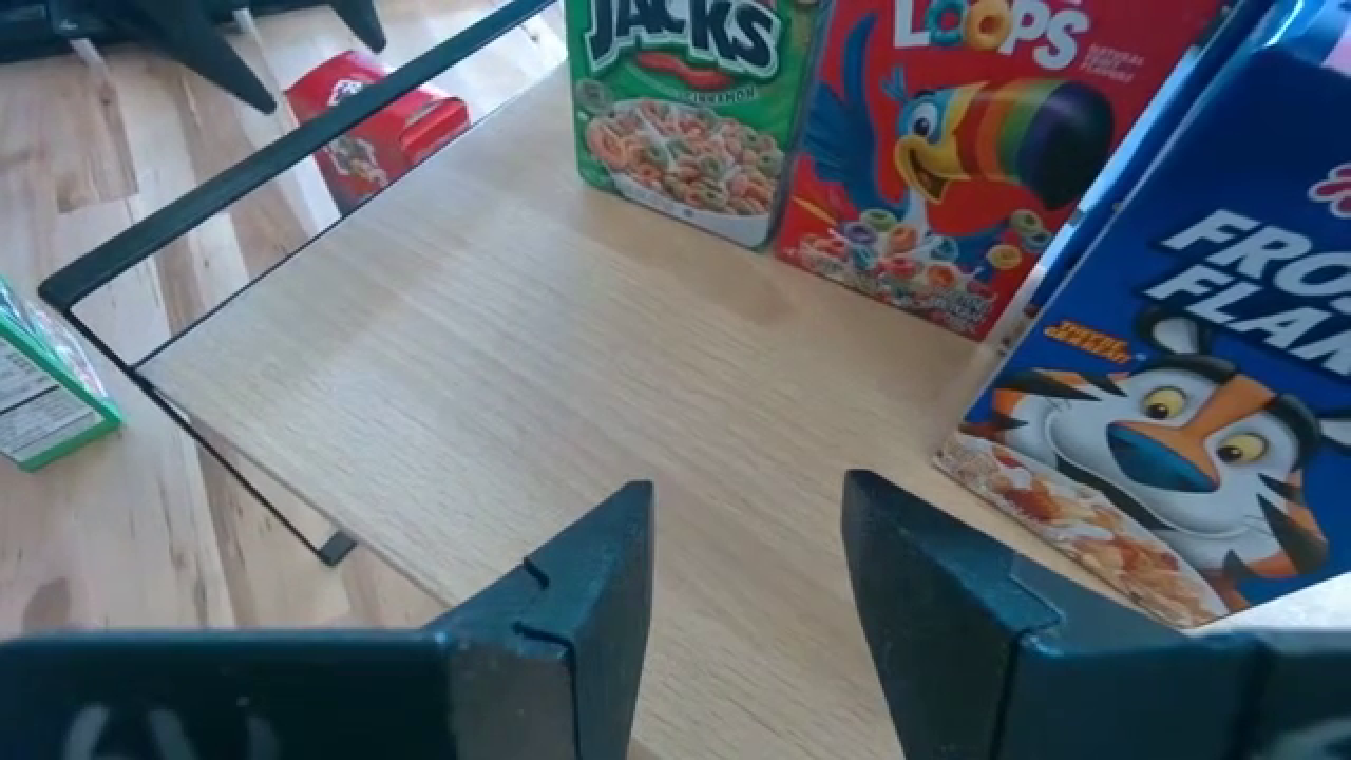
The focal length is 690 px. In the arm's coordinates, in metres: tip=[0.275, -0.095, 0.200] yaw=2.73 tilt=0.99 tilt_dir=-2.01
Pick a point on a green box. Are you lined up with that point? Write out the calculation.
Green box: at (58, 412)
Spot straight below the gripper: (718, 617)
Gap right in the image ≈ -0.292 m
Gap up in the image ≈ 0.120 m
Image right, in the arm's axes = (cos(yaw), sin(yaw)) = (cos(2.73), sin(2.73)) = (-0.916, 0.400)
Image up, in the arm's axes = (-sin(yaw), cos(yaw)) = (-0.400, -0.916)
Move = gap right × image right + gap up × image up = -0.292 × (-0.916, 0.400) + 0.120 × (-0.400, -0.916) = (0.219, -0.227) m
Target = tip + move = (0.275, -0.095) + (0.219, -0.227) = (0.494, -0.322) m
Length of the move = √(0.219² + (-0.227)²) = 0.315 m
Lined up (within 0.02 m)? 0.315 ≥ 0.02, so no
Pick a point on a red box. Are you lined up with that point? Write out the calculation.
Red box: at (406, 134)
Spot straight below the gripper: (718, 617)
Gap right in the image ≈ -0.134 m
Gap up in the image ≈ 0.221 m
Image right, in the arm's axes = (cos(yaw), sin(yaw)) = (cos(2.73), sin(2.73)) = (-0.916, 0.400)
Image up, in the arm's axes = (-sin(yaw), cos(yaw)) = (-0.400, -0.916)
Move = gap right × image right + gap up × image up = -0.134 × (-0.916, 0.400) + 0.221 × (-0.400, -0.916) = (0.034, -0.256) m
Target = tip + move = (0.275, -0.095) + (0.034, -0.256) = (0.309, -0.351) m
Length of the move = √(0.034² + (-0.256)²) = 0.258 m
Lined up (within 0.02 m)? 0.258 ≥ 0.02, so no
